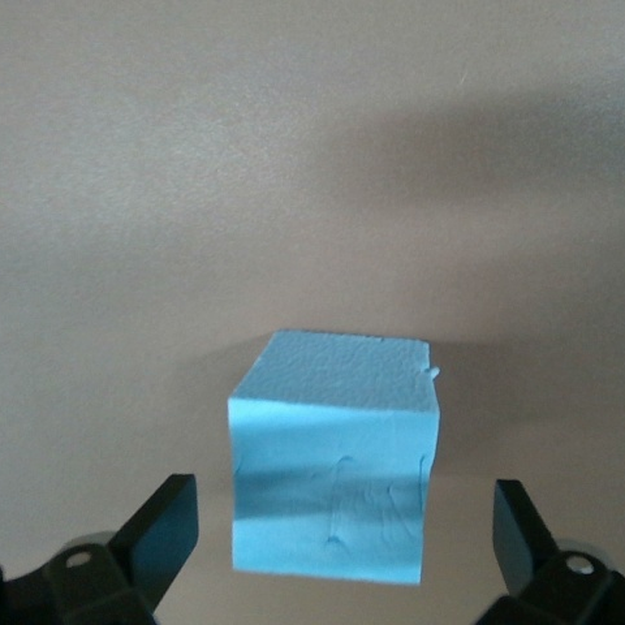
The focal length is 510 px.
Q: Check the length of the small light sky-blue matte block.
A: approx. 7.9 centimetres
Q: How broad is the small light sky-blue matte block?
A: approx. 5.5 centimetres
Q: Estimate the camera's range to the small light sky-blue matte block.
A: approx. 13.7 centimetres
